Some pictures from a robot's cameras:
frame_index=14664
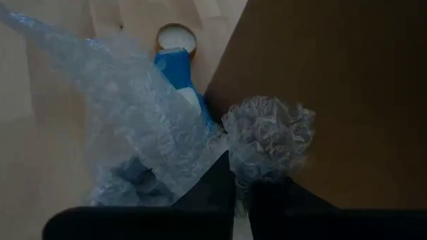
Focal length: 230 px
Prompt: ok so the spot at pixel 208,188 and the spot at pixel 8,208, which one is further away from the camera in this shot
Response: the spot at pixel 8,208

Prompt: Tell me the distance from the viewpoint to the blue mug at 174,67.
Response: about 287 millimeters

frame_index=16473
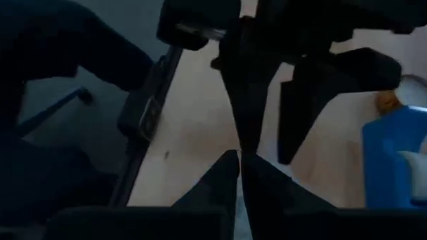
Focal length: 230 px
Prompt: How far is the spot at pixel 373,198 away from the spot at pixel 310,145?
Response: about 91 millimeters

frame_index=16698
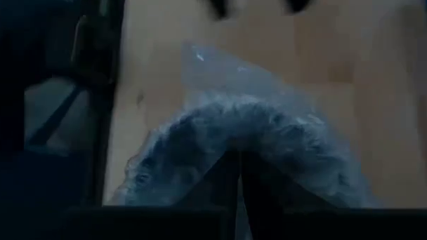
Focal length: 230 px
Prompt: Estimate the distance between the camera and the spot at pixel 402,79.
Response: about 173 millimeters

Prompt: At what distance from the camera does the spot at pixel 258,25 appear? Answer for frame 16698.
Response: about 198 millimeters

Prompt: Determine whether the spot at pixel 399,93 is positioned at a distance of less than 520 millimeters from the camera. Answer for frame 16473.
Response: yes

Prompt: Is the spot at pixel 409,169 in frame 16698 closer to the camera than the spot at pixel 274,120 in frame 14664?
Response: no

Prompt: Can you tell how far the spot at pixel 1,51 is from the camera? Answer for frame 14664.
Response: about 296 millimeters

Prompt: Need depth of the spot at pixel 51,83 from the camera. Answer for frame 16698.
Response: about 215 millimeters

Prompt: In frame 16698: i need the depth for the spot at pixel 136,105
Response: about 198 millimeters

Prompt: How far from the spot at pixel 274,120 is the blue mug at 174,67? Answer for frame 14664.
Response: about 230 millimeters

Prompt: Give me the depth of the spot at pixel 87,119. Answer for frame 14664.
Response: about 292 millimeters

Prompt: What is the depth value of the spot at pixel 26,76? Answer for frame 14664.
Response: about 292 millimeters

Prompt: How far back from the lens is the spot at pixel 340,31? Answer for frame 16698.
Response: about 187 millimeters

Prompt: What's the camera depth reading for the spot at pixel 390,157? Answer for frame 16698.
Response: about 162 millimeters

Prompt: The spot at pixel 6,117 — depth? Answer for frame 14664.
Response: about 268 millimeters

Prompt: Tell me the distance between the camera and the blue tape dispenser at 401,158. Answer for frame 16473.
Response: about 240 millimeters

